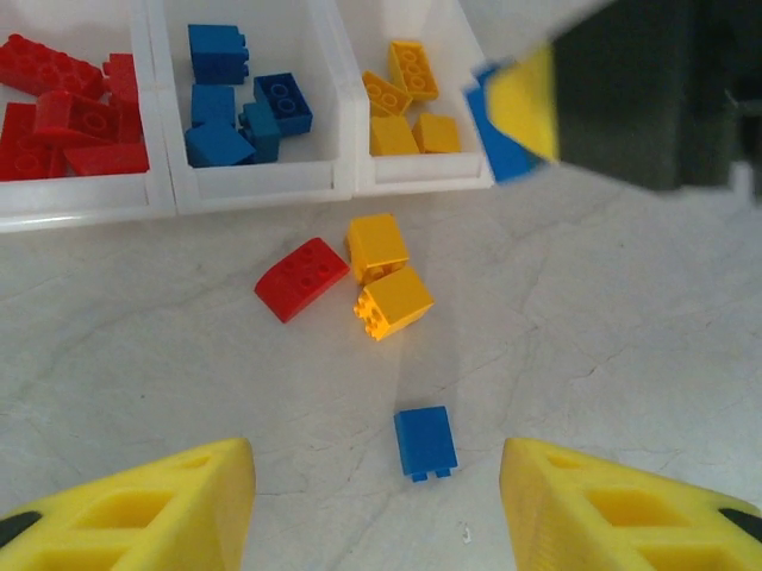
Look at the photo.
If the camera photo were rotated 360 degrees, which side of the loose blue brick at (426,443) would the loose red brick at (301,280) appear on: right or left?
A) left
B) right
A) left
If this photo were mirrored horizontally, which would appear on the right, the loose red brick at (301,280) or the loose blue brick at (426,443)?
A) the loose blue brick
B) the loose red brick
B) the loose red brick
